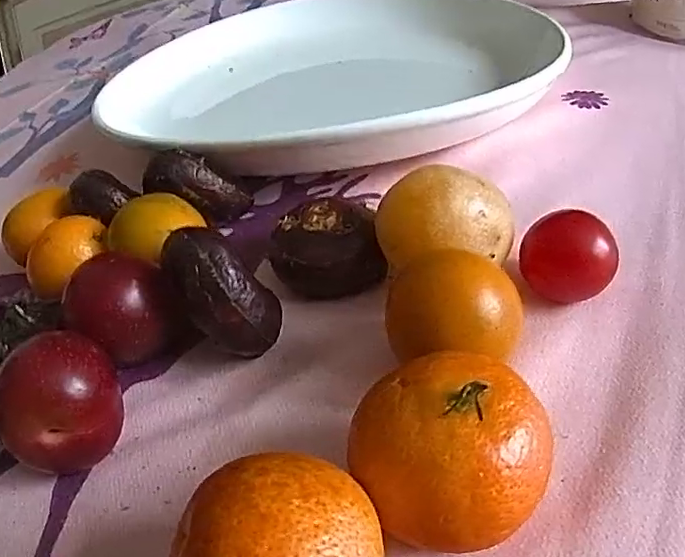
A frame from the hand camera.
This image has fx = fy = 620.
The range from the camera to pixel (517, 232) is 22.0 cm.
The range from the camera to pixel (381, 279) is 20.7 cm.
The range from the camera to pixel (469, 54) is 35.1 cm.
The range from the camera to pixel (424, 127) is 22.5 cm.
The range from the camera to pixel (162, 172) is 22.7 cm.
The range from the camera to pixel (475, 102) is 22.7 cm.
